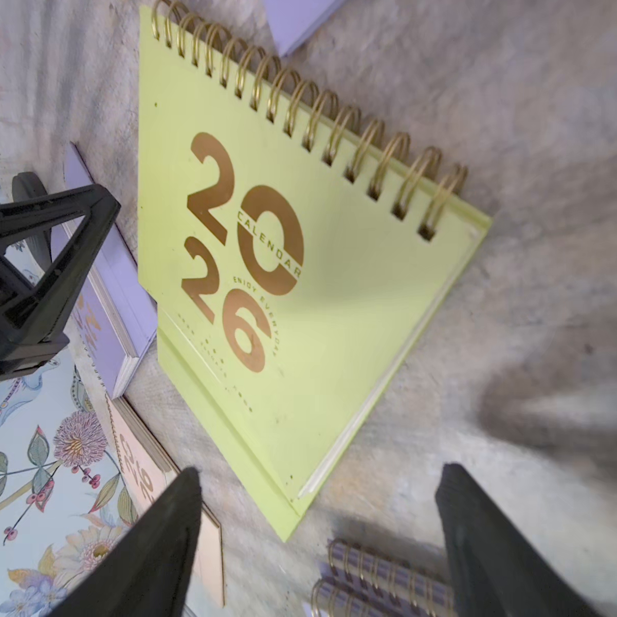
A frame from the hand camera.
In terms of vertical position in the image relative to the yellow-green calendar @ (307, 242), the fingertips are further down.
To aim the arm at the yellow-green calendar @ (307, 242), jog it 0.3cm to the left and 5.2cm up.
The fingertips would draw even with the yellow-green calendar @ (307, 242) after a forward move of 4.7cm.
